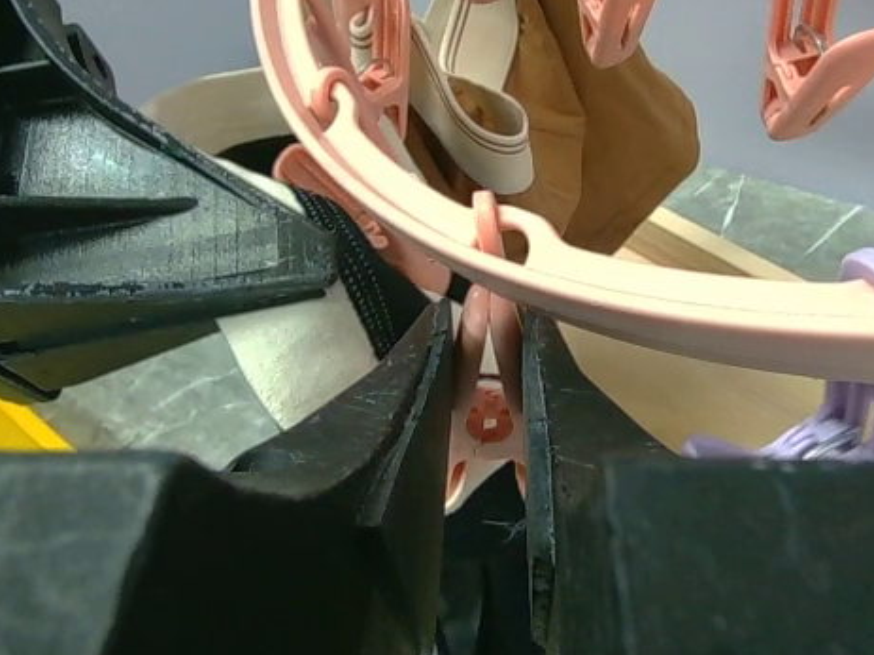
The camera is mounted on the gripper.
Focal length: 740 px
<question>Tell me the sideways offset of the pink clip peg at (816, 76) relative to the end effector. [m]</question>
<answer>0.072 meters to the right</answer>
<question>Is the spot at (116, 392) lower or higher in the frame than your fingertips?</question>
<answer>lower</answer>
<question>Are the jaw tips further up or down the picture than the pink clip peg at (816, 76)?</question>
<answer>down</answer>
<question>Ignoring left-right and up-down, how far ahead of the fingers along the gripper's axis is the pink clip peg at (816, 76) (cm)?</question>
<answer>about 5.2 centimeters</answer>
